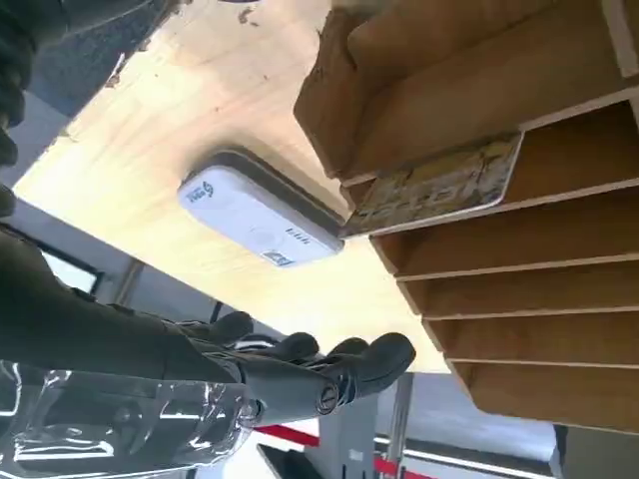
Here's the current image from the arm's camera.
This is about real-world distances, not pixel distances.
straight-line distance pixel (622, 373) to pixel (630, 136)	4.3 inches.
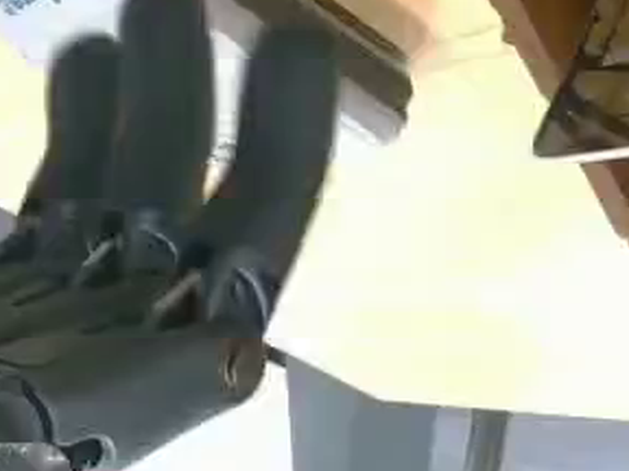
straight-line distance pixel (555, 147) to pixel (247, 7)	6.9 inches.
